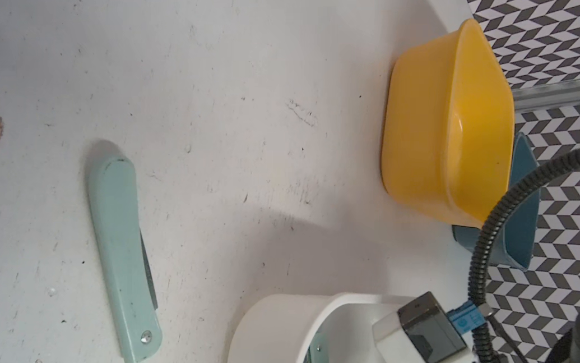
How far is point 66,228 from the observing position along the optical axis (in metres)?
0.161

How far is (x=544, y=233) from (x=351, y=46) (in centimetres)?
65.7

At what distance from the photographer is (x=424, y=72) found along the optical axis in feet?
1.323

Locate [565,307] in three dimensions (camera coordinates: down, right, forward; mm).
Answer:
(222, 494, 772)

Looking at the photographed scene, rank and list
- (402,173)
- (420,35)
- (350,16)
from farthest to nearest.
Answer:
(420,35)
(402,173)
(350,16)

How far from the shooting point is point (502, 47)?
2.474 feet

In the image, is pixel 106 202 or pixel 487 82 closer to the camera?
pixel 106 202

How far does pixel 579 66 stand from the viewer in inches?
30.58

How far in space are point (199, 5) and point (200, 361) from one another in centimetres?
20.5

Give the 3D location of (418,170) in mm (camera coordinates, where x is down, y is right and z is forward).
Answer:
(-6, 115, 385)

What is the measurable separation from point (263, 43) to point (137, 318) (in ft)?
0.637

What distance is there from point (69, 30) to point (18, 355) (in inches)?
5.53

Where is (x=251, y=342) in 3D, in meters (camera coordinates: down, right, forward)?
(0.098, -0.025, 0.233)

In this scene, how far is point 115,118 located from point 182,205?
2.35 inches

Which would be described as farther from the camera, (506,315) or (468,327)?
(506,315)

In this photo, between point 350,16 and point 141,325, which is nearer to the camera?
point 141,325

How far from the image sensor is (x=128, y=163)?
0.588ft

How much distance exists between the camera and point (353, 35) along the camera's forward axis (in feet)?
1.237

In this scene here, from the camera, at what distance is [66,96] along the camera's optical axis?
16.5 cm

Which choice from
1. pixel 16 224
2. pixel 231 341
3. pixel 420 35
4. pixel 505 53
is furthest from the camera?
pixel 505 53

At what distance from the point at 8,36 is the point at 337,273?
30.0 cm

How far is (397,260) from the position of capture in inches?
18.36

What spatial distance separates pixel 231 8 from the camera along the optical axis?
25.6 centimetres
